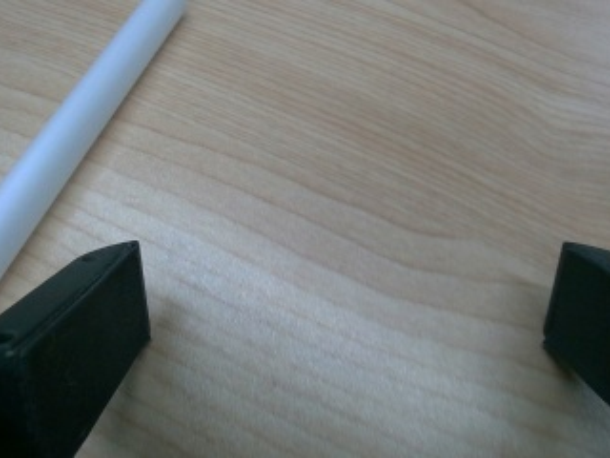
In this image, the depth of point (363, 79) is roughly 13 centimetres.
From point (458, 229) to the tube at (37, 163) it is 12 centimetres.
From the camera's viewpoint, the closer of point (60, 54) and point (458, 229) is point (458, 229).
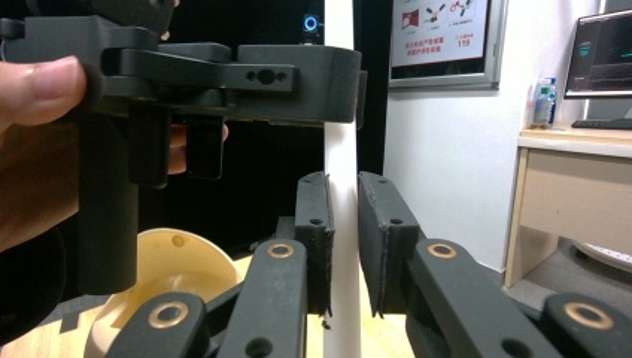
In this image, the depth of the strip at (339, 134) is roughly 11 centimetres.
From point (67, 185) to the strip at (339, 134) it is 16 centimetres.
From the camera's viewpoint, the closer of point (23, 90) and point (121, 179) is point (23, 90).
